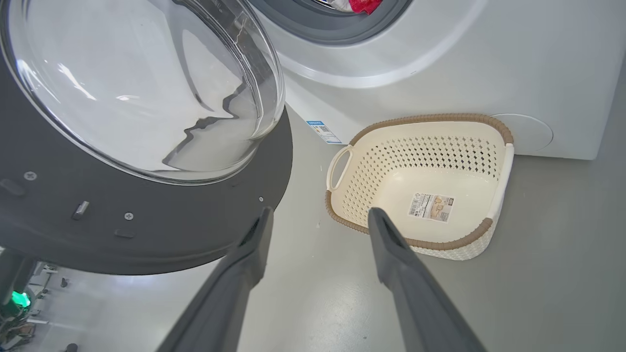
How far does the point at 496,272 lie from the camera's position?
39.1 cm

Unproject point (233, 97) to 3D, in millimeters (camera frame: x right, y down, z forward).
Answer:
(-90, -112, 272)

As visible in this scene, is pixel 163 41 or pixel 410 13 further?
pixel 410 13

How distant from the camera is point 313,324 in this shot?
0.551 m

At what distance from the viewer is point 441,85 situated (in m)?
0.367

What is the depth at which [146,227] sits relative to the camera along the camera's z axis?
0.236 m

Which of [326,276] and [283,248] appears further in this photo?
[283,248]

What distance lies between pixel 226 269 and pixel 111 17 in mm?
264

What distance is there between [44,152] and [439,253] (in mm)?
466

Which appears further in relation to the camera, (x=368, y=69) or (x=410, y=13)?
(x=368, y=69)

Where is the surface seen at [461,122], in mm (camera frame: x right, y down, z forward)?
(254, -124, 402)

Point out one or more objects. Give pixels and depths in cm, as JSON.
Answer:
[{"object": "basket", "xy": [430, 118], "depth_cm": 43.3}]

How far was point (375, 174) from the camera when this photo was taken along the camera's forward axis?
59.4cm

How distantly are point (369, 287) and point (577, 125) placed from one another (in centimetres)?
43.2

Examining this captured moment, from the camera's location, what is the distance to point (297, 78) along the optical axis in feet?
1.746

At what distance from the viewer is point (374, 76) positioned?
0.437 metres

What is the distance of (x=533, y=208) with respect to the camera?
1.304ft

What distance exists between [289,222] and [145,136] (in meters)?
0.568
